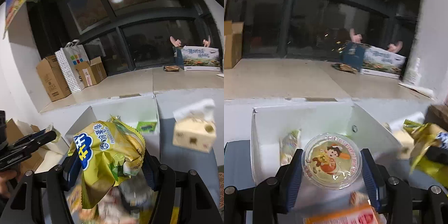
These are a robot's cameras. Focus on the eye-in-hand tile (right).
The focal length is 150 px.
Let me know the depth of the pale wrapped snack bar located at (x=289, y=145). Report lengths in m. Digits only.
0.332
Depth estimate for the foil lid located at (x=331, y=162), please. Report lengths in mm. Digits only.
111
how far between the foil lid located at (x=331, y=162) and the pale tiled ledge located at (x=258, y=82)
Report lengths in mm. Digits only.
421
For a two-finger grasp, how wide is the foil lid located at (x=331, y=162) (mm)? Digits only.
46
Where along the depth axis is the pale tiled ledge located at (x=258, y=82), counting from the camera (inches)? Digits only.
16.8
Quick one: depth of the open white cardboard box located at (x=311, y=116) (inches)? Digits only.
15.6
